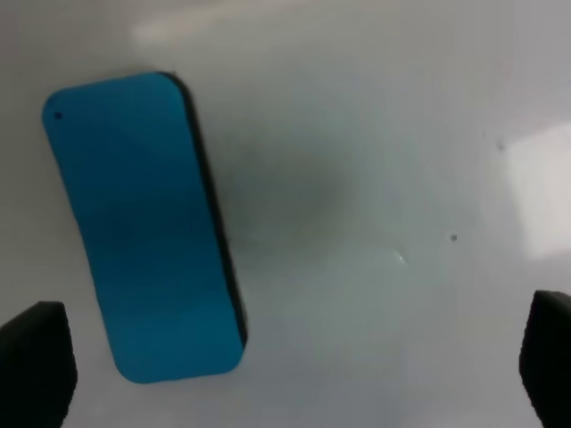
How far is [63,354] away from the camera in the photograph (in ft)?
0.379

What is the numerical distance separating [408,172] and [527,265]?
2.14 inches

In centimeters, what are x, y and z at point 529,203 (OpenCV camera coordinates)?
(8.6, -0.4, 19.4)

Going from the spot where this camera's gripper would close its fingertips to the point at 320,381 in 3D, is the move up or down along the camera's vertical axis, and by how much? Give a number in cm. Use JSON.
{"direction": "down", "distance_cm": 3.4}

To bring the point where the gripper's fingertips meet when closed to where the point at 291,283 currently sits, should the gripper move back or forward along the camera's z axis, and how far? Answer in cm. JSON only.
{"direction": "forward", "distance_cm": 8.6}

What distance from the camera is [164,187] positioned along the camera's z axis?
195 mm

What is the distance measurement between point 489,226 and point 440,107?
4.6 centimetres

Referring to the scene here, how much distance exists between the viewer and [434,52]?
0.620 ft

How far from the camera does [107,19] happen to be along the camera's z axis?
0.198m

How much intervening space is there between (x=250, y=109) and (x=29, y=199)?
92 millimetres

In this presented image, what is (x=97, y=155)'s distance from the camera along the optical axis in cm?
19.5

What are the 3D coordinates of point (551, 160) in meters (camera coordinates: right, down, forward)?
(0.092, -0.019, 0.191)

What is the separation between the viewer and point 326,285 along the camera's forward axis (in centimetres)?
20.5

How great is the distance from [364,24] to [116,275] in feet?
0.419

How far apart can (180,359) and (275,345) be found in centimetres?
3.6

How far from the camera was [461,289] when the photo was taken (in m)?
0.200

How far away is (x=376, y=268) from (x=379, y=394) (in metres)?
0.049

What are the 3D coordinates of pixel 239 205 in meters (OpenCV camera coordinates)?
(-0.018, -0.003, 0.203)

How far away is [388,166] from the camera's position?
0.196 m

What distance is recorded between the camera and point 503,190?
19.4 centimetres

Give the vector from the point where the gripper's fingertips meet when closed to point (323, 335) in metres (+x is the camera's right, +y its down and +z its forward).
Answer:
(0.011, 0.016, 0.088)

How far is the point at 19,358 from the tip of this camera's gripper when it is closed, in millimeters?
55
